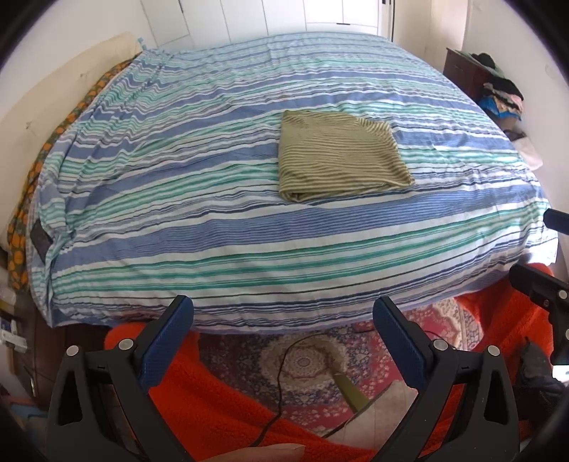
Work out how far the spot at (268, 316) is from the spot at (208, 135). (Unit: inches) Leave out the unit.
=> 18.2
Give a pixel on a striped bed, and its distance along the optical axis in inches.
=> (213, 248), 13.1 inches
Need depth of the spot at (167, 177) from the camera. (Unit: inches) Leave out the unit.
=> 17.6
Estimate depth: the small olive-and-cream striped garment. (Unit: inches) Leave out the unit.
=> 15.2
